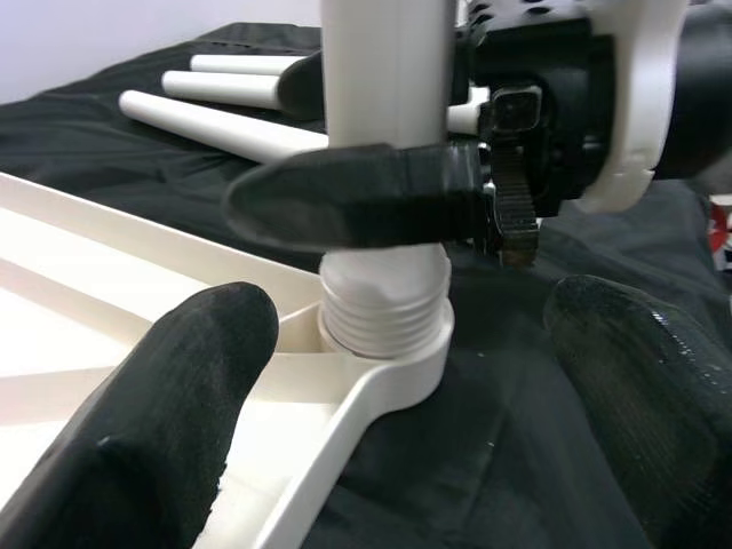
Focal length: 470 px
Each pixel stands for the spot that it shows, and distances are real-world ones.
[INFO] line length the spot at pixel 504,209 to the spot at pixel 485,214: 0.5 cm
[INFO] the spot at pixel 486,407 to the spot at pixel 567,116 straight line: 12.0 cm
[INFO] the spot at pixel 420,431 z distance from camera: 17.9 cm
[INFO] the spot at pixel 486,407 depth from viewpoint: 18.7 cm
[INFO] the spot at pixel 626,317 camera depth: 7.4 cm
